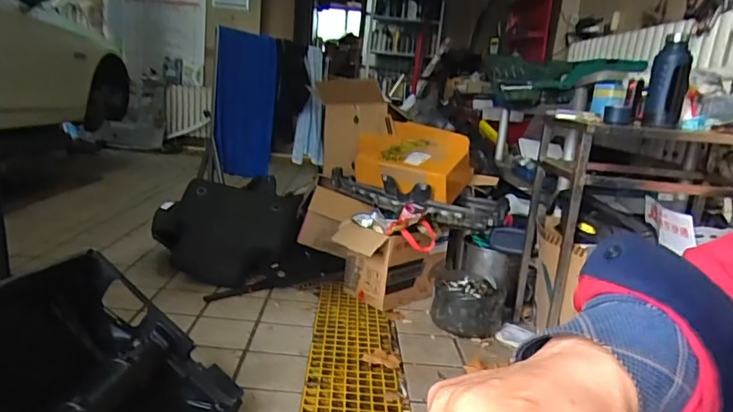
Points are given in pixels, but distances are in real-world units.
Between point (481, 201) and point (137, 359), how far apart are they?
5.346 ft

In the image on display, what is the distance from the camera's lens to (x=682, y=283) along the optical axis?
1.016 feet

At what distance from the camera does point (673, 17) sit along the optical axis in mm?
2291

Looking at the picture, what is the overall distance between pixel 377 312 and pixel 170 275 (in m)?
0.93

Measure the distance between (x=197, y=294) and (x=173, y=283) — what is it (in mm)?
141

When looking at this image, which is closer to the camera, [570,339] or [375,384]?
[570,339]

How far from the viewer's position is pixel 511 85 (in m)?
2.58

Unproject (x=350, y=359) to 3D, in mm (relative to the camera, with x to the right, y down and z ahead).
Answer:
(-52, 511, 1660)

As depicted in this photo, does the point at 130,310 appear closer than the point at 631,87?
No

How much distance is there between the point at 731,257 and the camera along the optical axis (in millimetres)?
342

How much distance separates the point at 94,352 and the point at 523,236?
157.8 centimetres

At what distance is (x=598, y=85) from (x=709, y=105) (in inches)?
13.15

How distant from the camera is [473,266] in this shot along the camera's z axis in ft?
7.26

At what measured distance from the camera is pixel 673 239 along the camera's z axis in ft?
4.75

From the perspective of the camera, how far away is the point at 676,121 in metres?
1.57

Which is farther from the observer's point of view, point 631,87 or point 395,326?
point 395,326

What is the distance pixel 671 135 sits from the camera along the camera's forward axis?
1.57 m

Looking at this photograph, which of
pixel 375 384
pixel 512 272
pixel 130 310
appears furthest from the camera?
pixel 512 272

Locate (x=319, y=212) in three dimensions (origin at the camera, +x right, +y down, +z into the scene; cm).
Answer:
(-22.4, 2.9, 235.7)

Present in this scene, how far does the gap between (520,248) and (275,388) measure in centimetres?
114.5

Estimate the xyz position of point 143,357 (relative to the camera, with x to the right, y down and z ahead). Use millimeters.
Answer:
(-513, 347, 1127)

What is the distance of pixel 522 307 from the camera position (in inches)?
80.44

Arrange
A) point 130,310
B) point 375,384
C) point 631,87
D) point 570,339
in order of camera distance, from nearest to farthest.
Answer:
point 570,339, point 375,384, point 631,87, point 130,310
